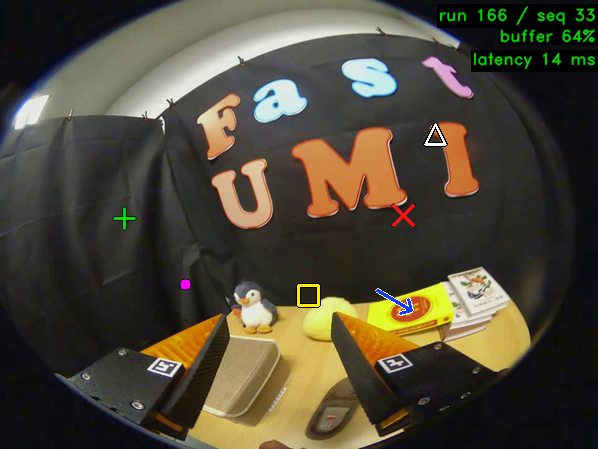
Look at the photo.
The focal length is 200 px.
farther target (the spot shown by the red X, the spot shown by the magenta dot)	spot shown by the magenta dot
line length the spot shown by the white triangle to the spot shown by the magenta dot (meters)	1.404
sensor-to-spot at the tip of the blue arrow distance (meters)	0.485
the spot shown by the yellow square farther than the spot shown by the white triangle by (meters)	0.364
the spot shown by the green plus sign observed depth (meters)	0.751
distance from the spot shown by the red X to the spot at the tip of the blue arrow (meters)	0.369
